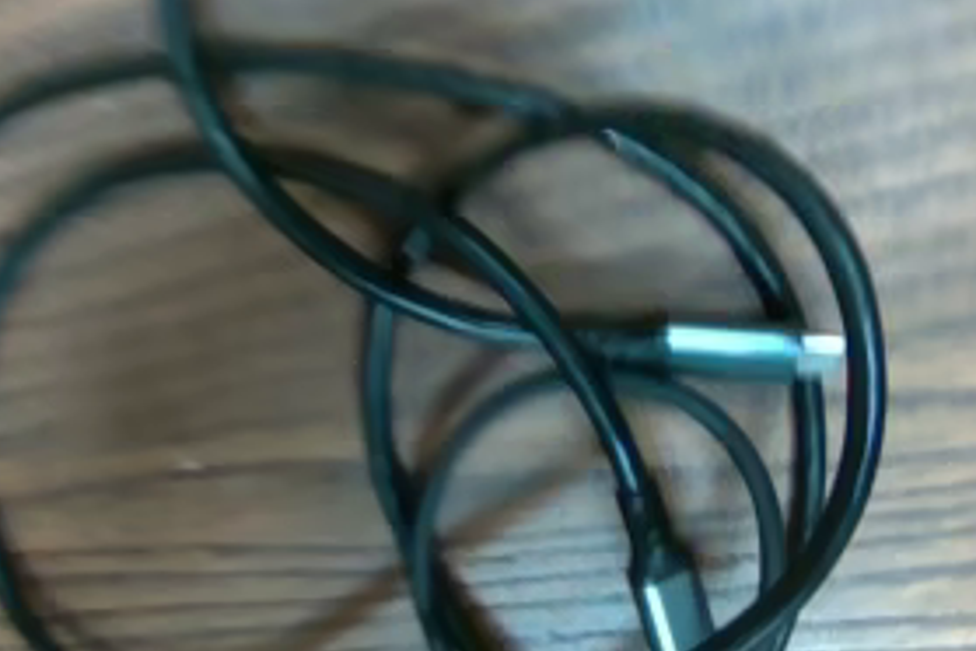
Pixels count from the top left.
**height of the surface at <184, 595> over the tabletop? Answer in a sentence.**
Relative to the tabletop, the height of the surface at <184, 595> is 0.000 metres.

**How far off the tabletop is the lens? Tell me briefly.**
The lens's height over the tabletop is 0.176 metres.

